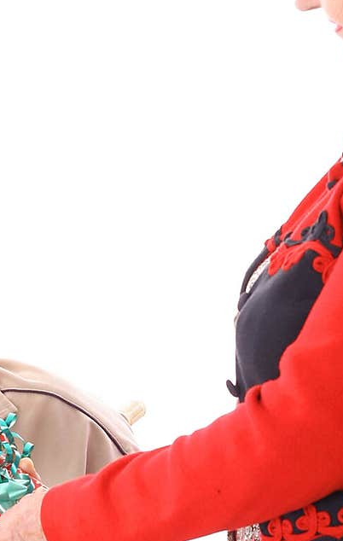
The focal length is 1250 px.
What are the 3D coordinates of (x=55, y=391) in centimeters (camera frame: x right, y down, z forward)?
(-19, 20, 204)

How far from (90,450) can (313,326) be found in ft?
2.81

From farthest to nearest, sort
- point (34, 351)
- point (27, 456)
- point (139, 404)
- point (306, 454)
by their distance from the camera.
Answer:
1. point (34, 351)
2. point (139, 404)
3. point (27, 456)
4. point (306, 454)

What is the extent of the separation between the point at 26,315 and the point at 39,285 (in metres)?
0.10

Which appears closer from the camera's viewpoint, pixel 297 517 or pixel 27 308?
pixel 297 517

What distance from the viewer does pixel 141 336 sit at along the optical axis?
150 inches

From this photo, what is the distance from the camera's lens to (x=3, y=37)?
12.4ft

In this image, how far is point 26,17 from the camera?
3.75m

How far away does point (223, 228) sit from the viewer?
382cm

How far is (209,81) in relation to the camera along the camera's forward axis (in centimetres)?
379

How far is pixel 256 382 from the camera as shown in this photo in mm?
1372

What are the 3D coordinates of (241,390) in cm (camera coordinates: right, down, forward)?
(8, 14, 145)

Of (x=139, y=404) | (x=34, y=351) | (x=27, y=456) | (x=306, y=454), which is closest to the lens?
(x=306, y=454)

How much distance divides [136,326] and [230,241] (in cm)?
38

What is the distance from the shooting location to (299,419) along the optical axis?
1224 millimetres

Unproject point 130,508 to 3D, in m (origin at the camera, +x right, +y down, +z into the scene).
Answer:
(-0.04, 0.25, 1.32)

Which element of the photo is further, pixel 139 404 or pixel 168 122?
pixel 168 122

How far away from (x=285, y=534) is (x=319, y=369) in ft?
0.75

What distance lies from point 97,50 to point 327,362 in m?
2.71

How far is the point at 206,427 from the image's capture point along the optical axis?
1.29m

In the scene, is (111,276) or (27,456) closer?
(27,456)

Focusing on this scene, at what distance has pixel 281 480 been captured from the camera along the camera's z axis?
1247 mm

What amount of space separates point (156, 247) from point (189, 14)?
2.27ft
